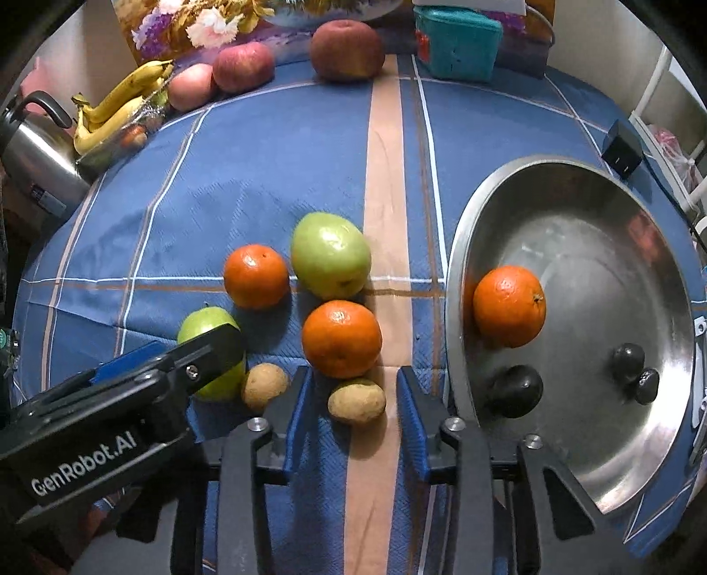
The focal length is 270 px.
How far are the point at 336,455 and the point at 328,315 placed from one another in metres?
0.074

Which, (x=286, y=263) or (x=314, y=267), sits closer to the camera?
(x=314, y=267)

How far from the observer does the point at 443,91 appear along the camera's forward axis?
0.188 m

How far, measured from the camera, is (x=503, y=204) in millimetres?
128

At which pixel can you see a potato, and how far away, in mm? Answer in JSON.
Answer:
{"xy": [357, 401], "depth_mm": 113}

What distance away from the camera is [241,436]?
7.1 centimetres

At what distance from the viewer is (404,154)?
0.165 m

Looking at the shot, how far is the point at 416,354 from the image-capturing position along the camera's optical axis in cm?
13.4

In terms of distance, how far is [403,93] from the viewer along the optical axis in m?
0.189

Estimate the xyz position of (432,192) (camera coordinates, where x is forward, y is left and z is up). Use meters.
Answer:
(0.156, -0.050, 0.071)

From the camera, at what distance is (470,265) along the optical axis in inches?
4.56

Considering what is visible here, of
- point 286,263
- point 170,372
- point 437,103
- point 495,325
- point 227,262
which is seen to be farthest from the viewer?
point 437,103

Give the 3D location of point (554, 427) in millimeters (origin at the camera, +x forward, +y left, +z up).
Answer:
(112, -116, -71)

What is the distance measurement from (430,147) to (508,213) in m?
0.076

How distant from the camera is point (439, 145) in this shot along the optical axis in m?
0.165

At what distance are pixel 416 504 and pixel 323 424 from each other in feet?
0.222

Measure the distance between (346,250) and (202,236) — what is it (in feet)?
0.396

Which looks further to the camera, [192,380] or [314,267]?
[314,267]
